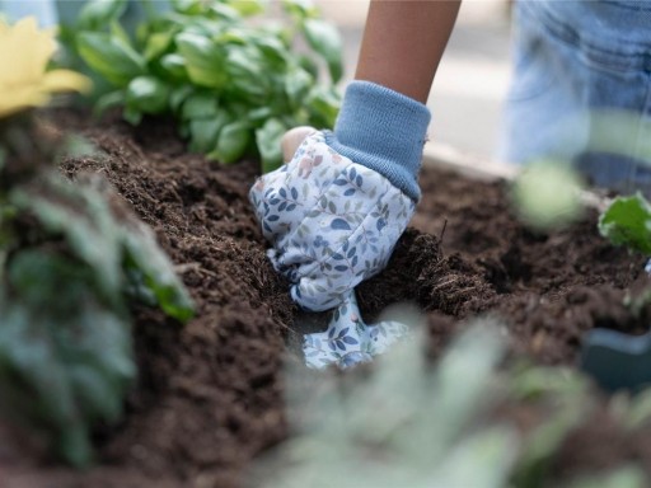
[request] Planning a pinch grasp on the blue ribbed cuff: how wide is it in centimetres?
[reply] Around 6.6 cm.
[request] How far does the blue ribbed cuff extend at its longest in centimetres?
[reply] Around 9.5 cm.
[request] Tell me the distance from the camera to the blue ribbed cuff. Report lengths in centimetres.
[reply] Around 98.8 cm.
